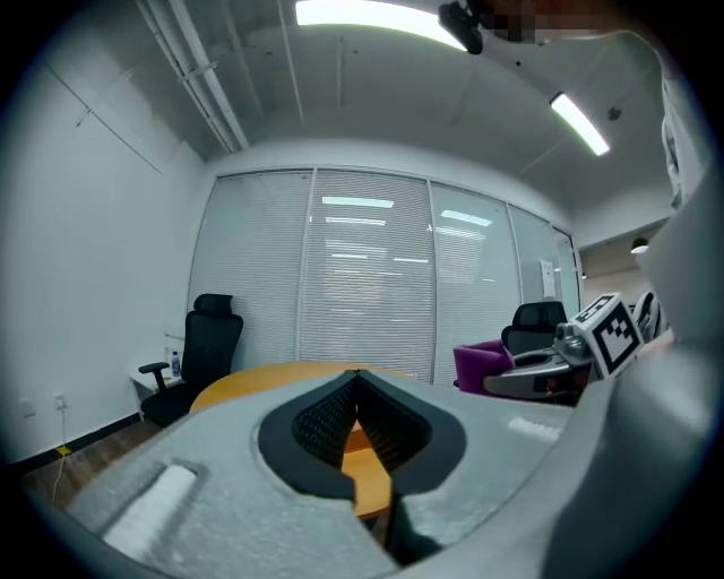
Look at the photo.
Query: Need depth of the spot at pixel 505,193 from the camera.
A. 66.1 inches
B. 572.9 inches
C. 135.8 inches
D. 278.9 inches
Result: A. 66.1 inches
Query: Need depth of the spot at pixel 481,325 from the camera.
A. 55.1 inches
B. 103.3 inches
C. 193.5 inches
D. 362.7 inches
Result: A. 55.1 inches
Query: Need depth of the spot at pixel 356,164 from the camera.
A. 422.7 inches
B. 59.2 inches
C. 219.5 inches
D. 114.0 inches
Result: B. 59.2 inches
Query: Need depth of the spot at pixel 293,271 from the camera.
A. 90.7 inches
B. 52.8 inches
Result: B. 52.8 inches
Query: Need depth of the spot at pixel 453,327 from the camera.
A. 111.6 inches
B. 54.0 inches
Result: B. 54.0 inches
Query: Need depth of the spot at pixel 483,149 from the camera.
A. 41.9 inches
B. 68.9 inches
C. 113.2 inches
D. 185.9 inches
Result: B. 68.9 inches
